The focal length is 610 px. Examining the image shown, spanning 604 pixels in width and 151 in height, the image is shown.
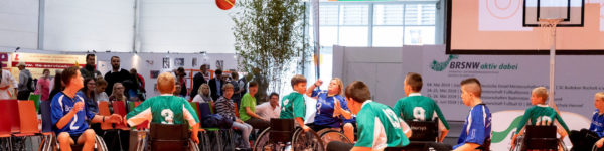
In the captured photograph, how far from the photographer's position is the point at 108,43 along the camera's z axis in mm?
19109

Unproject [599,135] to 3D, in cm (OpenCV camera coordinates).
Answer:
(342, 69, 700)

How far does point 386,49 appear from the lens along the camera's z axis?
42.9 feet

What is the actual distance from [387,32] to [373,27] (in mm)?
440

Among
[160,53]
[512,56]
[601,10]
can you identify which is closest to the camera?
[601,10]

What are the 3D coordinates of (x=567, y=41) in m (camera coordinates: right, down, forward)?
(4.21, -0.53, 9.65)

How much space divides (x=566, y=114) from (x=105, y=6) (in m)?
14.0

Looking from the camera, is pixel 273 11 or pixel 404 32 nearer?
pixel 273 11

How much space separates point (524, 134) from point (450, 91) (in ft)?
16.5

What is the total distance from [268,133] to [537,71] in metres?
6.36

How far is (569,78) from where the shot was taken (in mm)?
11000

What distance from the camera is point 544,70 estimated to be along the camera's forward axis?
11094mm

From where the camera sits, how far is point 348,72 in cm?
1317

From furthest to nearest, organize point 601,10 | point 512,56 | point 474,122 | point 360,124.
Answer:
point 512,56, point 601,10, point 474,122, point 360,124

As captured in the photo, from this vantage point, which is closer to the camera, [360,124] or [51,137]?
[360,124]

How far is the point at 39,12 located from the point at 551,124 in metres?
14.4

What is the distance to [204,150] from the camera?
7.74 meters

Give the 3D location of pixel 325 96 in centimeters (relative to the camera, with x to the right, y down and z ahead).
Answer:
(26, 23, 666)

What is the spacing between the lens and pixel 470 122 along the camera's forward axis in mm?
4355

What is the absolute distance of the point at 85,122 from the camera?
16.5 ft

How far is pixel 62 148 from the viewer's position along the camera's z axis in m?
4.67

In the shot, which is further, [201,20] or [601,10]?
[201,20]

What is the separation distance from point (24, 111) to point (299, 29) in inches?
258
